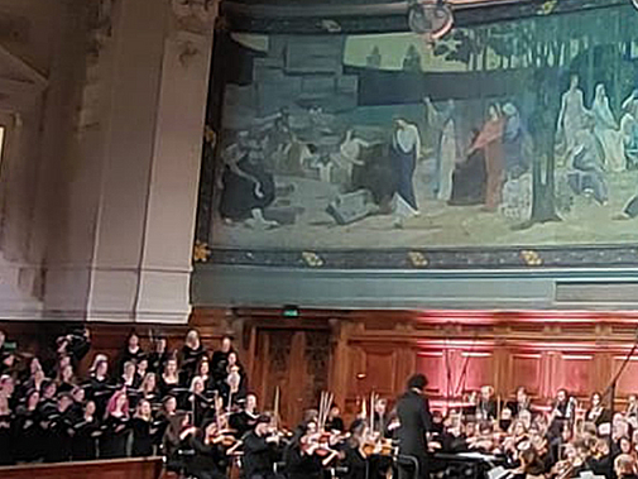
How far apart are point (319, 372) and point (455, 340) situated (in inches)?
96.3

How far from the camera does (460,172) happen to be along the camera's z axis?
1891 cm

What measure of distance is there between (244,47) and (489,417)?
8.24 metres

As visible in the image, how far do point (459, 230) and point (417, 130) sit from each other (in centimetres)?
173

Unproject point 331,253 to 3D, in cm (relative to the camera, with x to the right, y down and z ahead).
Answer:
(32, 21, 2007)

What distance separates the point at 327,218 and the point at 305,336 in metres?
1.84

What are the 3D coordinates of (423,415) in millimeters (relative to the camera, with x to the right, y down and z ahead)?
(1021, 1637, 12027)

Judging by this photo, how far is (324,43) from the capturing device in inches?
812

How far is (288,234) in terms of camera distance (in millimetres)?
20545

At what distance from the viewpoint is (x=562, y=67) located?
1798 cm

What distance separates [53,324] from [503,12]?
7.99 metres

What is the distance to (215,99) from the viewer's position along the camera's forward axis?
21.3m

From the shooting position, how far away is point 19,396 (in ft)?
56.0

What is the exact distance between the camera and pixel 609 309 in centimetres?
1676

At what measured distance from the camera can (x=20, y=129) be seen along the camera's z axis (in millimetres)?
20858

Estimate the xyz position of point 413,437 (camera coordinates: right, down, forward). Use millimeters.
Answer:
(938, 1861, 12140)

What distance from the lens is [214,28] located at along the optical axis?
21095mm

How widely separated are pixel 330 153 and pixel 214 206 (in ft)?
6.75
